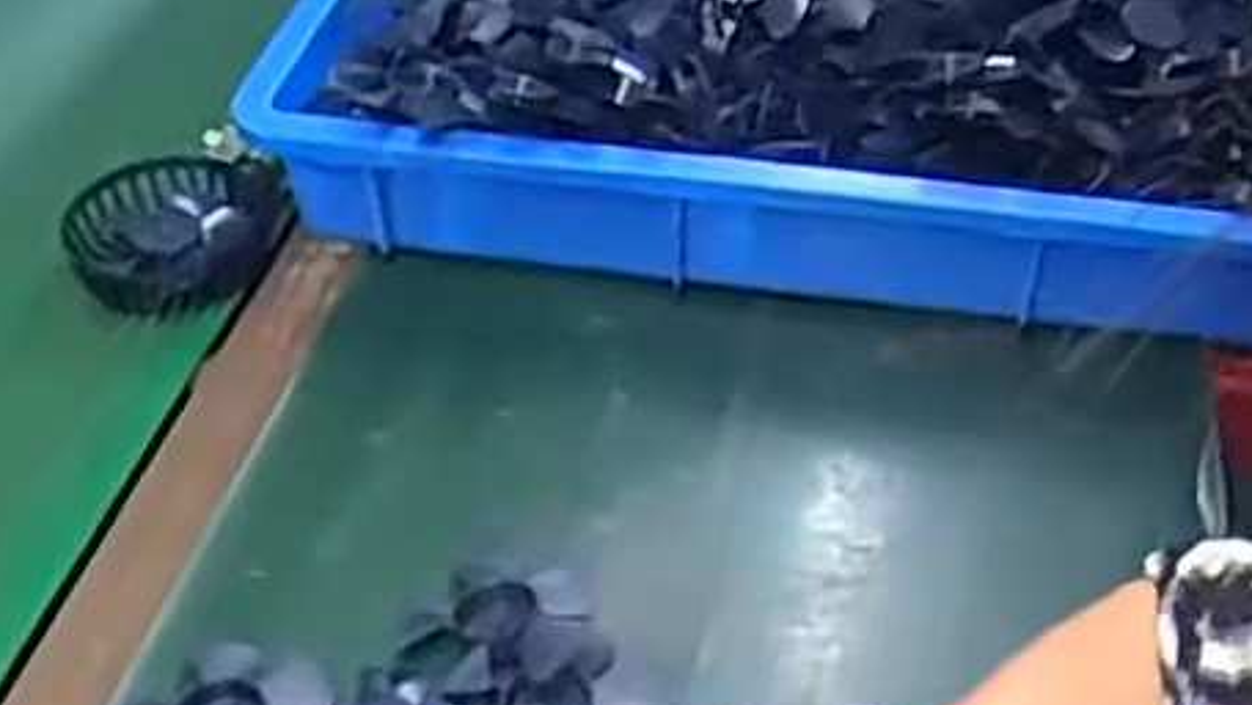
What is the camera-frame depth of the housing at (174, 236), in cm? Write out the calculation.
Edges: (59, 225), (283, 225)
Physical span parallel to the image plane ≈ 10.7 cm
Span in pixels = 283 - 59 = 224 px
Focal length ≈ 1590 px
Distance from the camera = focal length × physical span / span in pixels = 1590 × 10.7 / 224 = 76.0 cm
